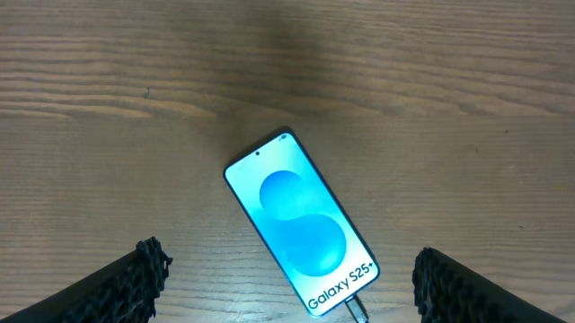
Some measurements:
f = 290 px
the phone at (308, 233) camera distance ... 0.259m
lateral correction for the phone at (308, 233) ... Right
